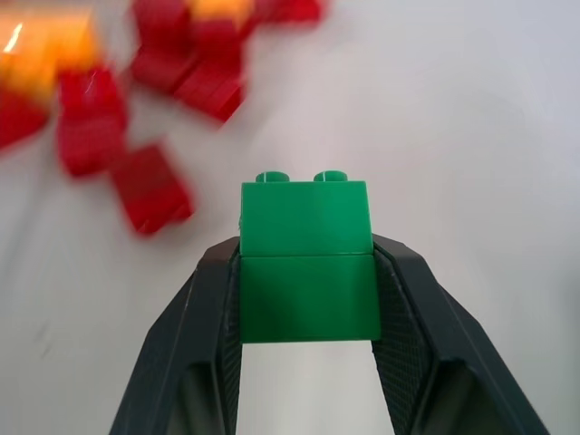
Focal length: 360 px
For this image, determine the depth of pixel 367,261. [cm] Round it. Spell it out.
eight centimetres

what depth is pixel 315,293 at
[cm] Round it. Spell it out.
eight centimetres

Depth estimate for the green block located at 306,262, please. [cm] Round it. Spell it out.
eight centimetres

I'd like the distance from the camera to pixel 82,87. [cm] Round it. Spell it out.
nineteen centimetres

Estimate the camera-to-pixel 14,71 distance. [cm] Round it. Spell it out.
nineteen centimetres

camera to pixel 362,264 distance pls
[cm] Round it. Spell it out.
eight centimetres

